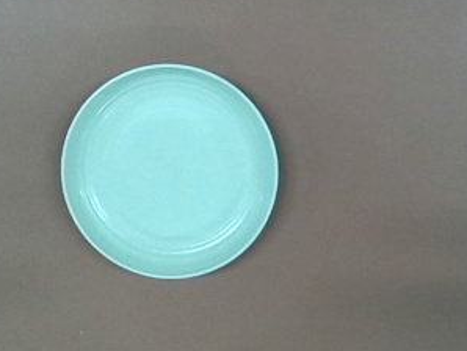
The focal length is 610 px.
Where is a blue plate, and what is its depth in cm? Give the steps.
Location: (170, 170)
Opposite edges: (61, 171), (278, 171)
Size in the image = 278 - 61 = 217 px
Actual size: about 19.8 cm
Depth = focal length * actual size / size in the image = 610 * 19.8 / 217 = 55.7 cm
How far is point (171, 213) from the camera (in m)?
0.579
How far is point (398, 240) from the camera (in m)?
0.581
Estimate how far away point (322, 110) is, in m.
0.565
